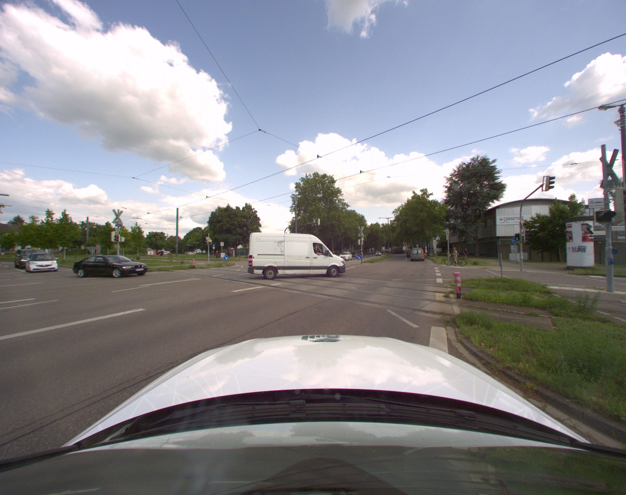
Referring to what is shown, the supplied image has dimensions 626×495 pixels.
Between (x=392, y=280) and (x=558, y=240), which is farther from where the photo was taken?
(x=558, y=240)

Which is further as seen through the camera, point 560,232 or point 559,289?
point 560,232

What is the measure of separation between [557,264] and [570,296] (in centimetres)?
2507

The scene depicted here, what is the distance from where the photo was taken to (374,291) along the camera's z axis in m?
8.67

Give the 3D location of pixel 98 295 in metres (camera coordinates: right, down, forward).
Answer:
(-7.53, 1.67, 8.05)

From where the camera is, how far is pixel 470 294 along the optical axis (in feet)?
24.2

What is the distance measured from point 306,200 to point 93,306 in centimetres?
4320

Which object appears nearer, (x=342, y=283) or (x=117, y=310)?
(x=117, y=310)

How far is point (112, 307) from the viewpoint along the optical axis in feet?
20.5

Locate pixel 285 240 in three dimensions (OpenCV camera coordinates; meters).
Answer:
(-1.79, -0.30, 13.12)

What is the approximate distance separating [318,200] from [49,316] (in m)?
44.2

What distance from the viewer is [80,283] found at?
11.7 meters

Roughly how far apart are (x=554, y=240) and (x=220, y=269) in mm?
36553

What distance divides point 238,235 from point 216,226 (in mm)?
4915

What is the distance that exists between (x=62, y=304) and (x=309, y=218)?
40.5 meters

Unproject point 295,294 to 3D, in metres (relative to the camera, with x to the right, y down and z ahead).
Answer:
(-0.76, 1.67, 8.08)

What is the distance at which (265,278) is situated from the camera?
501 inches

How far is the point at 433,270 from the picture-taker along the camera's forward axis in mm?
17046

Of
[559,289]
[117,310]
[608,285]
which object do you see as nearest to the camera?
[117,310]

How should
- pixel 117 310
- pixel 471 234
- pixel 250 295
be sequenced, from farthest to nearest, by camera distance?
pixel 471 234 → pixel 250 295 → pixel 117 310

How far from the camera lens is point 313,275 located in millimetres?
14789

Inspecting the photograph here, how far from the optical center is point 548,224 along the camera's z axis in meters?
27.1

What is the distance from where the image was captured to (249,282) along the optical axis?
1166cm
